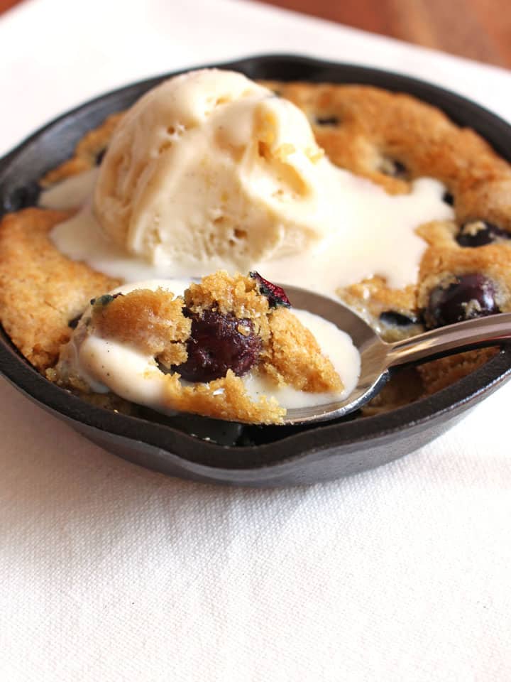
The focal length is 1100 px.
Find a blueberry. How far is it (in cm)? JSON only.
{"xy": [218, 347], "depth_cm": 21.1}
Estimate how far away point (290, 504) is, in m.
0.225
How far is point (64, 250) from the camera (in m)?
0.250
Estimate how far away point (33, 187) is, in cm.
27.3
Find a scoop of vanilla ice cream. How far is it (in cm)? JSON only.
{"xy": [211, 176], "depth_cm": 23.8}
